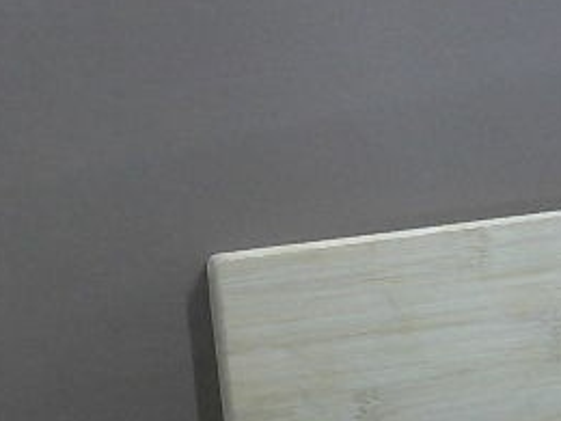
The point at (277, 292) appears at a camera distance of 359 mm.
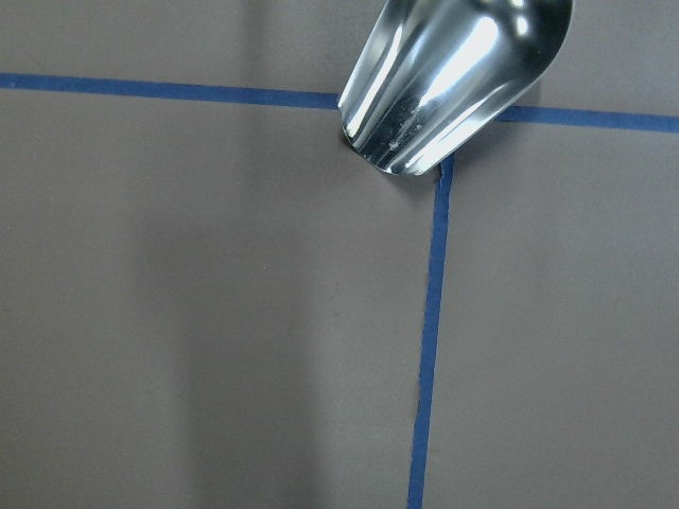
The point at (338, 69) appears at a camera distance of 311 mm.
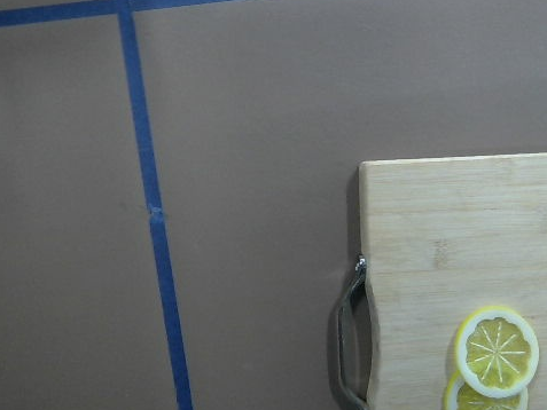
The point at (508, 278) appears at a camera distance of 359 mm.
